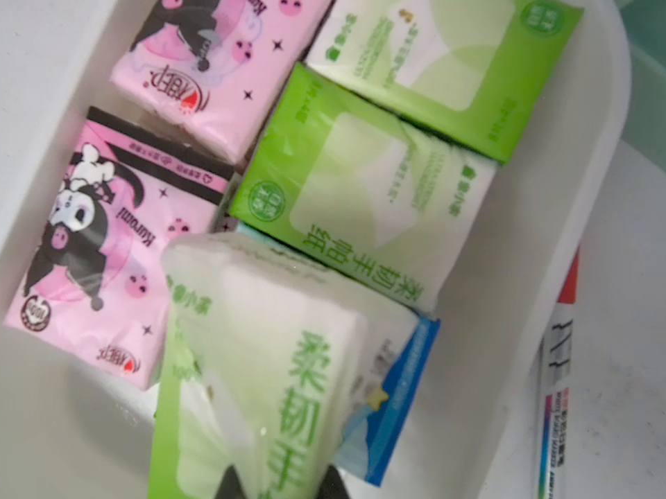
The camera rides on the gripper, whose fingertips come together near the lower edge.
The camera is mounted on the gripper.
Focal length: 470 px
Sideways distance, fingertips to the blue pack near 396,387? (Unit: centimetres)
Something like 3.9 cm right.

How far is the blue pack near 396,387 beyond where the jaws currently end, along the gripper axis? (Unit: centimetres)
4.7 cm.

